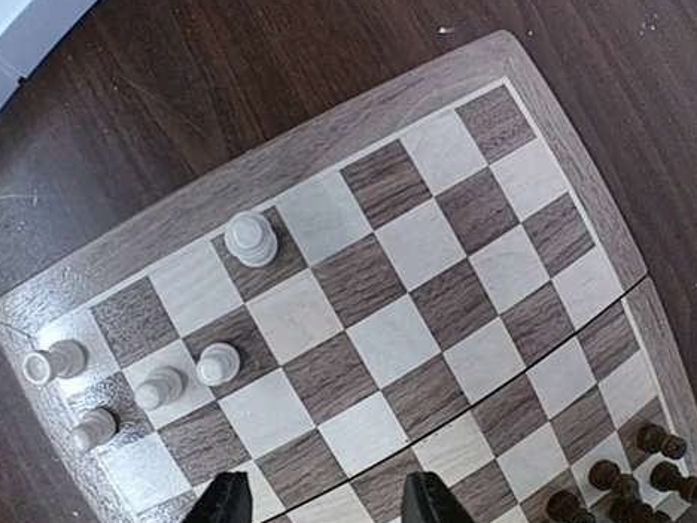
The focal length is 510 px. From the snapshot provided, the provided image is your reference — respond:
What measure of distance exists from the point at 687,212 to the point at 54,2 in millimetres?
371

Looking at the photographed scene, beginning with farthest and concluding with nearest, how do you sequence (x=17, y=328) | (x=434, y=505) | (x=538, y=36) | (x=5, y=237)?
(x=538, y=36) → (x=5, y=237) → (x=17, y=328) → (x=434, y=505)

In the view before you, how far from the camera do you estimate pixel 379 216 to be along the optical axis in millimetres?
212

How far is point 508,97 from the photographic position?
8.77 inches

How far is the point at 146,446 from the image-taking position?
19.5 centimetres

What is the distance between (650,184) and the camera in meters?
0.26

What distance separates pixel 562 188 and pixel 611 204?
3.0cm

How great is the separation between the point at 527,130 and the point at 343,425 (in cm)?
15.7

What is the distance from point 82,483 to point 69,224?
12.3 cm

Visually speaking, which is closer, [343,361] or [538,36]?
[343,361]

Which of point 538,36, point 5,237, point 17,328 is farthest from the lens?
point 538,36

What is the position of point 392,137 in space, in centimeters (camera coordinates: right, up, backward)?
(1.9, 5.3, -21.5)

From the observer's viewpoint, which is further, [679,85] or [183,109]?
[679,85]

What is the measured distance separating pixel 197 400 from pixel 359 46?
0.608 ft

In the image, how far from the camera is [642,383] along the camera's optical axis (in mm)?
224

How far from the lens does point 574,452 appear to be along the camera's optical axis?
0.715 feet

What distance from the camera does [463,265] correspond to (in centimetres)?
21.5

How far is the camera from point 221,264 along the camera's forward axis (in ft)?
0.67

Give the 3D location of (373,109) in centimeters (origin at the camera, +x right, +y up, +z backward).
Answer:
(1.1, 6.6, -21.5)

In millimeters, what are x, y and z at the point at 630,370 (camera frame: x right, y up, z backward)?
(141, -56, -223)

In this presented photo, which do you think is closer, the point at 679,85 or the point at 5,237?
the point at 5,237

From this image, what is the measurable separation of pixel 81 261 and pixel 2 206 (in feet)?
0.23

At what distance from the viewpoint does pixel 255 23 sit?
9.26 inches
